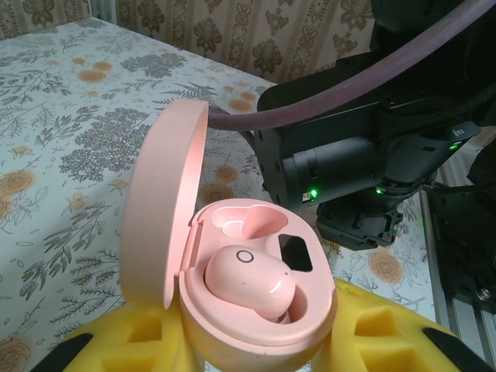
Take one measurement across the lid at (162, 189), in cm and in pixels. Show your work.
Actual size: about 4.6 cm
Edges: (141, 302), (180, 99)
Size in the image = sqrt((180 - 141)^2 + (302 - 99)^2) = 207 px
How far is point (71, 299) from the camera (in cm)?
23.4
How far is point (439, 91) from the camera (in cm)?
14.1
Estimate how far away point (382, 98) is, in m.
0.142
